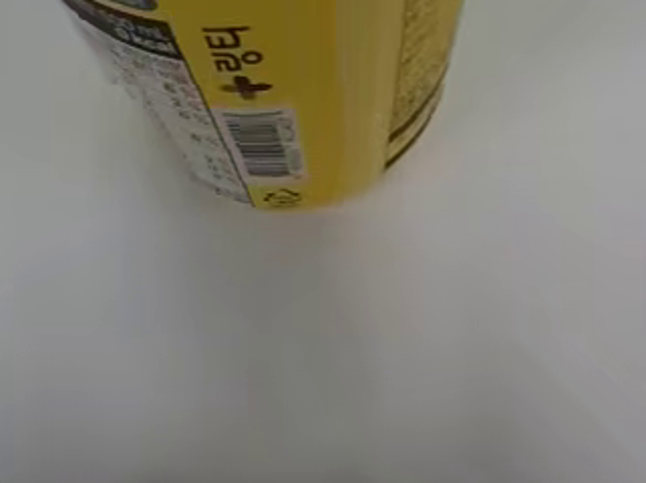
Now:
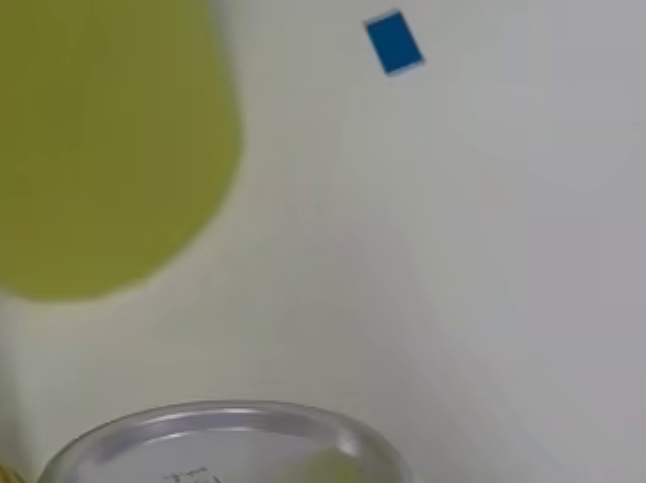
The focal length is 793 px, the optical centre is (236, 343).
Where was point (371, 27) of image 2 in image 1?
out of view
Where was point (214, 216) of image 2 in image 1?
out of view
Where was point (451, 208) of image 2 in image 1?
out of view
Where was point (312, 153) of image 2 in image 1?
out of view
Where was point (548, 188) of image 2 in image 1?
out of view
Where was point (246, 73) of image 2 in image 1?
out of view
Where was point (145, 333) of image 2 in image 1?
out of view
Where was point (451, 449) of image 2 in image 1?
out of view
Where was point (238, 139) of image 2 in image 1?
out of view
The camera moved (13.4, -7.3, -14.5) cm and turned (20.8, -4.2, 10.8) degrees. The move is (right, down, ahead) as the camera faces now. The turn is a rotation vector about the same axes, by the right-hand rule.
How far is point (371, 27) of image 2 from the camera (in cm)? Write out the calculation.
Match in image 1: out of view, so can't triangulate
Depth by eye ≈ 37.5 cm
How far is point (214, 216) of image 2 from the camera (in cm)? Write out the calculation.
Match in image 1: out of view, so can't triangulate
Depth by eye ≈ 35.4 cm
